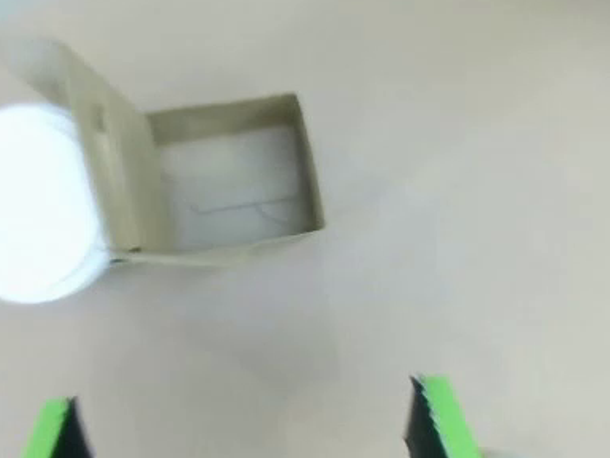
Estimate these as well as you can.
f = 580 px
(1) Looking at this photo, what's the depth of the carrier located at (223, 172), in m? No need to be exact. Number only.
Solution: 0.42
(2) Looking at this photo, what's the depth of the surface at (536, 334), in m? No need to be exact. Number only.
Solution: 0.42
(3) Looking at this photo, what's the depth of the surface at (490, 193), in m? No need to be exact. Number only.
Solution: 0.42
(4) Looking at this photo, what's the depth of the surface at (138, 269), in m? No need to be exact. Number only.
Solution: 0.41
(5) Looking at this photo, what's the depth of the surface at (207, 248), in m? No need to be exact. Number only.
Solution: 0.41
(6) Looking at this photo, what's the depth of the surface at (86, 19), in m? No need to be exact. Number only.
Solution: 0.42
